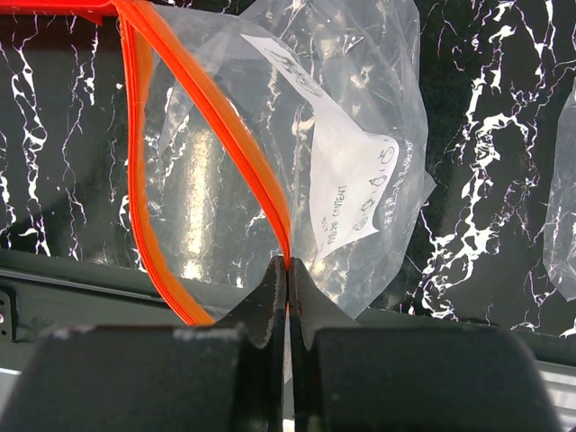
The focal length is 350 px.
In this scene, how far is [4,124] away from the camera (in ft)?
1.218

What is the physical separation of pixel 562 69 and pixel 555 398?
347 mm

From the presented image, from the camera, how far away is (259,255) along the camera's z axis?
381 mm

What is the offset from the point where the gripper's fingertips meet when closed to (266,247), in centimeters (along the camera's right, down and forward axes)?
(-2.5, 1.1, 22.9)

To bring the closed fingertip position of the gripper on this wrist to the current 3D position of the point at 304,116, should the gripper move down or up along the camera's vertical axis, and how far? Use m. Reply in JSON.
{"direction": "up", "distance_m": 0.107}

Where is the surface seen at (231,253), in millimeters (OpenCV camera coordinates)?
(-65, 36, 383)

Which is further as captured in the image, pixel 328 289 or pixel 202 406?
pixel 328 289

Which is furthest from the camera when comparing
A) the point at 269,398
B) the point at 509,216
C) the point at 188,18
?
the point at 509,216

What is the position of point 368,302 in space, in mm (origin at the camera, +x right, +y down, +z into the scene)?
(82, 89, 376)

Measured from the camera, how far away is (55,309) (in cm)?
41.6

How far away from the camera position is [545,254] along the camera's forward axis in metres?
0.354

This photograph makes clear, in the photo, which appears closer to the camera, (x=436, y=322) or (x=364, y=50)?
(x=364, y=50)

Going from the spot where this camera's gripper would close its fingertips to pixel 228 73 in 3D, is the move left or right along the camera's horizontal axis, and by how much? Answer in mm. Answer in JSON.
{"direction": "left", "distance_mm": 52}

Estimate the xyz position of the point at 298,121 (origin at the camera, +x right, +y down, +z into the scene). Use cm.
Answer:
(0.6, -8.4, 30.1)

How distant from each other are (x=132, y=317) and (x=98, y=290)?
51 millimetres

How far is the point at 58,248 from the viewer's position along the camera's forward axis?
399 millimetres

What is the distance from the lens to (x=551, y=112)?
12.77 inches

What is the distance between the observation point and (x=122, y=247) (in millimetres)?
392

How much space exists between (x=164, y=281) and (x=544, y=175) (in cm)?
35.5

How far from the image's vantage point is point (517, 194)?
0.344 meters

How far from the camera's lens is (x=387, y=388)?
3.0 cm

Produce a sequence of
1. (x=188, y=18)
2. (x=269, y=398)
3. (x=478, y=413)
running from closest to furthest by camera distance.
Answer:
1. (x=478, y=413)
2. (x=269, y=398)
3. (x=188, y=18)

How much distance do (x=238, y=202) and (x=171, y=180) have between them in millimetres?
73

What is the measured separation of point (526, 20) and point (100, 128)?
41.9 cm

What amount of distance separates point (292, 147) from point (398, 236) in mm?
141

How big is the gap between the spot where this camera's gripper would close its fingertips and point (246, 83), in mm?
204

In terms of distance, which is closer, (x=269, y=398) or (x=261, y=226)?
(x=269, y=398)
